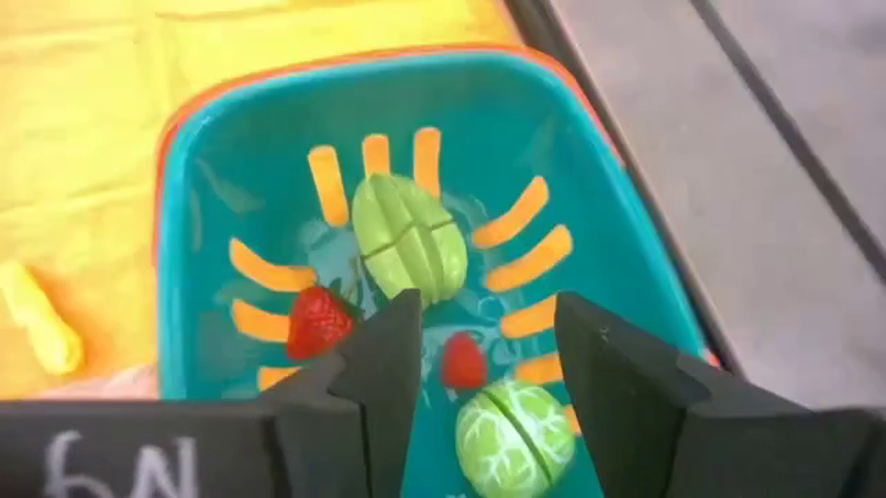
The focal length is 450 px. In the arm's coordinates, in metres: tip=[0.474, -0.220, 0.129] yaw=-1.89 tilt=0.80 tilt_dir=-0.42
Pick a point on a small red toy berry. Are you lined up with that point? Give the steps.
Small red toy berry: at (463, 367)
Going straight down, the gripper lands at: (433, 392)
Offset right in the image ≈ 0.015 m
Offset up in the image ≈ 0.012 m
Image right, in the arm's axes = (cos(yaw), sin(yaw)) = (cos(-1.89), sin(-1.89)) = (-0.314, -0.949)
Image up, in the arm's axes = (-sin(yaw), cos(yaw)) = (0.949, -0.314)
Move = offset right × image right + offset up × image up = 0.015 × (-0.314, -0.949) + 0.012 × (0.949, -0.314) = (0.007, -0.018) m
New position = tip + move = (0.474, -0.220) + (0.007, -0.018) = (0.481, -0.238) m
Length of the move = √(0.007² + (-0.018)²) = 0.019 m
Lined up (within 0.02 m)? 0.019 < 0.02, so yes
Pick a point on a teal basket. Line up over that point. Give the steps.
Teal basket: at (468, 118)
Going straight down, the gripper lands at: (433, 392)
Offset right in the image ≈ 0.008 m
Offset up in the image ≈ 0.112 m
Image right, in the arm's axes = (cos(yaw), sin(yaw)) = (cos(-1.89), sin(-1.89)) = (-0.314, -0.949)
Image up, in the arm's axes = (-sin(yaw), cos(yaw)) = (0.949, -0.314)
Move = offset right × image right + offset up × image up = 0.008 × (-0.314, -0.949) + 0.112 × (0.949, -0.314) = (0.104, -0.043) m
New position = tip + move = (0.474, -0.220) + (0.104, -0.043) = (0.578, -0.263) m
Length of the move = √(0.104² + (-0.043)²) = 0.113 m
Lined up to begin with (within 0.02 m)? 0.113 ≥ 0.02, so no
